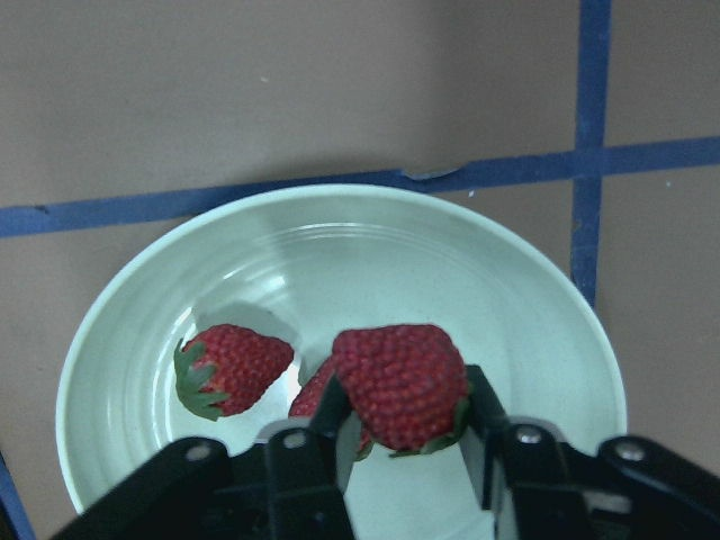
1. Find how much deeper the spot at pixel (602, 300) is than the spot at pixel (682, 50) in this image. No need to be exact.
Around 1 inch.
2. Need depth of the spot at pixel (689, 78) from the camera. No need to be exact.
Around 7 inches.
3. Determine whether the spot at pixel (696, 201) or the spot at pixel (419, 484) is closer to the camera.
The spot at pixel (696, 201).
4. Distance from the spot at pixel (682, 50) to the spot at pixel (424, 249)? No need to be exact.
Around 4 inches.
5. What's the depth of the spot at pixel (424, 249) in this frame? No need to be exact.
Around 7 inches.
6. Please tell me the depth of the spot at pixel (689, 221) as seen from the camera. No need to be exact.
Around 7 inches.
